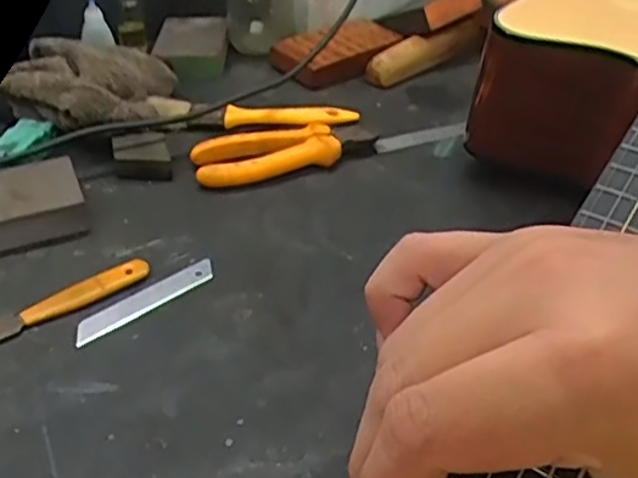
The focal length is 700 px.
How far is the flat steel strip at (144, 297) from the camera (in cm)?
45.6
